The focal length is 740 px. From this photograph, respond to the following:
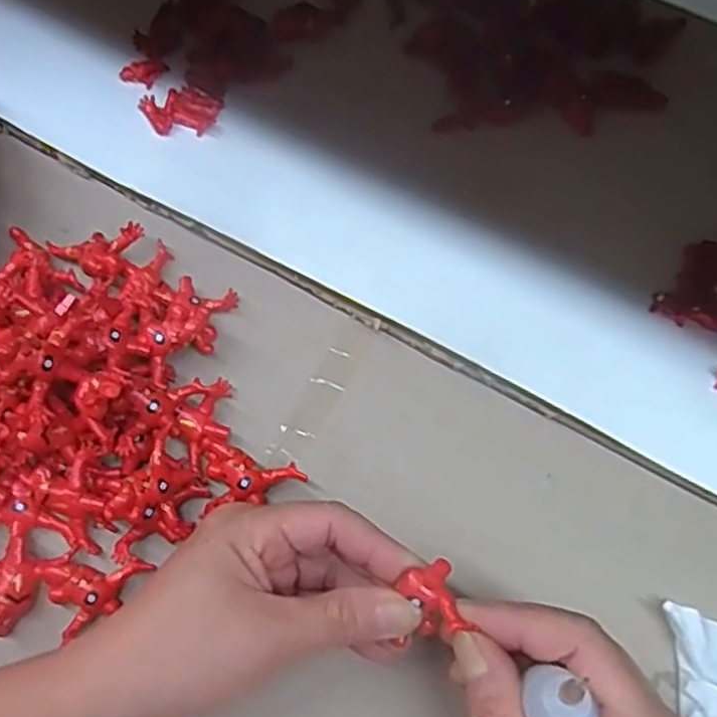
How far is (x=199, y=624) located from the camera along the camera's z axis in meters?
0.255

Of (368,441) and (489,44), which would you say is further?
(489,44)

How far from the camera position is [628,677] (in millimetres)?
246

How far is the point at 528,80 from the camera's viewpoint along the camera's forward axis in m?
0.422

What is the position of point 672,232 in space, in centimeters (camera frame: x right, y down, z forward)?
(16.0, -6.4, 40.1)

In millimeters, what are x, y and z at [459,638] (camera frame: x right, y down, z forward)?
(36, 102, 268)

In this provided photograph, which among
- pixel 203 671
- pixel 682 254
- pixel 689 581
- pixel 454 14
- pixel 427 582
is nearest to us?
pixel 203 671

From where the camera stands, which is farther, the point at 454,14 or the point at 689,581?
the point at 454,14

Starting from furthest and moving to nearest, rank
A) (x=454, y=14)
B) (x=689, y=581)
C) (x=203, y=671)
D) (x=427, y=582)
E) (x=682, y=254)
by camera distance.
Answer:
(x=454, y=14), (x=682, y=254), (x=689, y=581), (x=427, y=582), (x=203, y=671)

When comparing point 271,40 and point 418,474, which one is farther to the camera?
point 271,40

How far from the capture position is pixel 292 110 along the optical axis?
0.412 meters

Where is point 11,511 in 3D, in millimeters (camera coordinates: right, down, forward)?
(-153, 68, 312)

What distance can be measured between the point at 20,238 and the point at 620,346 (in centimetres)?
30.3

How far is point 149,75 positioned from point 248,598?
288 millimetres

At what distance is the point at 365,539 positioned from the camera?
0.923ft

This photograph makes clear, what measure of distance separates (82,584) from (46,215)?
200 millimetres

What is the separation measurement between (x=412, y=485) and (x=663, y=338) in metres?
0.144

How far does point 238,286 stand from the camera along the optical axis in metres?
0.378

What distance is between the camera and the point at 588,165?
1.363 ft

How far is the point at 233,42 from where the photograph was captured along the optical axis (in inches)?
16.31

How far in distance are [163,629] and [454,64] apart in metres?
0.333

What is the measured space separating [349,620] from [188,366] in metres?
0.153

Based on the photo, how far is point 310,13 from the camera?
1.386 ft
